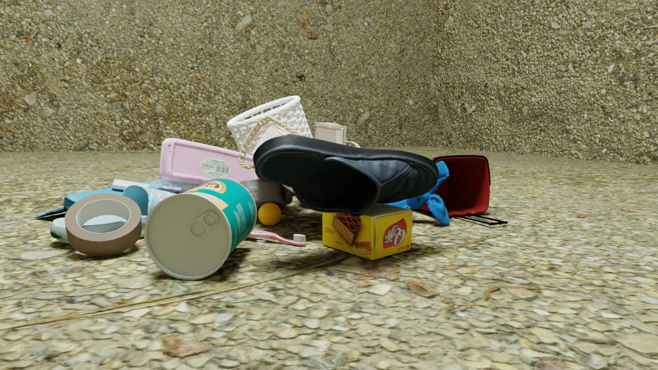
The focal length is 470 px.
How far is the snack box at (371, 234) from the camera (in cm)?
67.5
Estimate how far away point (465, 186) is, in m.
0.86
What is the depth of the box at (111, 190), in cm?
90.4
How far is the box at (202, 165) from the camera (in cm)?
88.5
